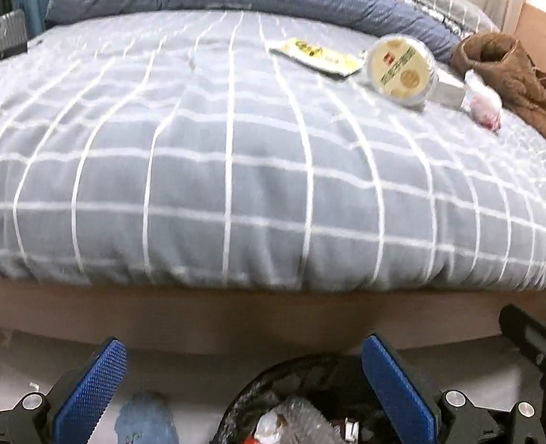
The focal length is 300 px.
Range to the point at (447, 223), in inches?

Maybe 7.5 inches.

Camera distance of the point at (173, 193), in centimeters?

Somewhere near 16.3 centimeters.

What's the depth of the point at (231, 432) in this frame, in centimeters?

It's about 27.1 centimeters away.

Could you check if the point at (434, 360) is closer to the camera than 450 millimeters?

Nope.

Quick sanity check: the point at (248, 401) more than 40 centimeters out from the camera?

Nope.

